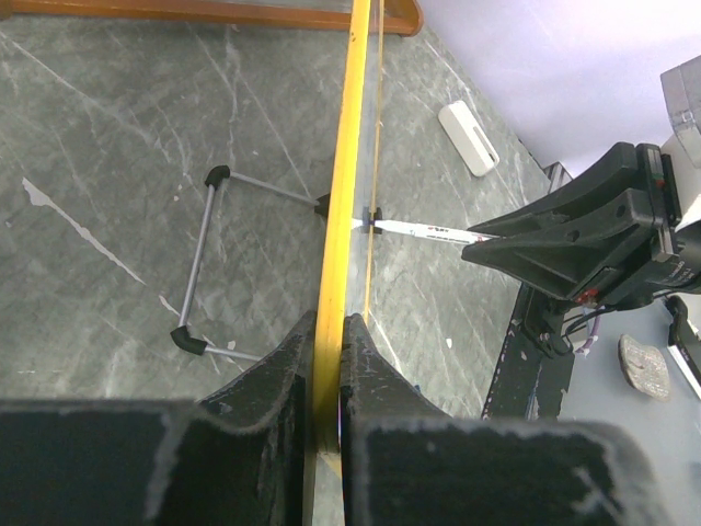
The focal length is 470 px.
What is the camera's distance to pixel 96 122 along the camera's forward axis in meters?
0.34

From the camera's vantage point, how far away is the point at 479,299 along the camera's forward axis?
0.56m

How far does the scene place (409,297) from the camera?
484 millimetres

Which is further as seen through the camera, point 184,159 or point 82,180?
point 184,159

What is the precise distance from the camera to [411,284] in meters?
0.49

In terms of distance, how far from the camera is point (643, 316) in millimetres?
826

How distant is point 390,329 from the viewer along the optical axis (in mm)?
455

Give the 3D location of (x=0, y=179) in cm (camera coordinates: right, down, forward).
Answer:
(-21.9, -5.2, 29.4)

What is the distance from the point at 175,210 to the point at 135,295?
0.240 ft

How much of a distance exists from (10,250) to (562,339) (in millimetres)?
596

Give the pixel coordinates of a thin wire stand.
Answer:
[197,262]

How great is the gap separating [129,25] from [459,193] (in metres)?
0.40

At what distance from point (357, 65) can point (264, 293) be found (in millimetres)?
256

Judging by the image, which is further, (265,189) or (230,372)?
(265,189)

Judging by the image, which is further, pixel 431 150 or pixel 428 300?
pixel 431 150

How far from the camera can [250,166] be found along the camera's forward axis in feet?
1.36

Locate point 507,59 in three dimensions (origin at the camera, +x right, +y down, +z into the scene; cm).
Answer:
(25.1, -32.4, 75.2)

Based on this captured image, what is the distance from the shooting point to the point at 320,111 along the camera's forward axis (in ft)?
1.62
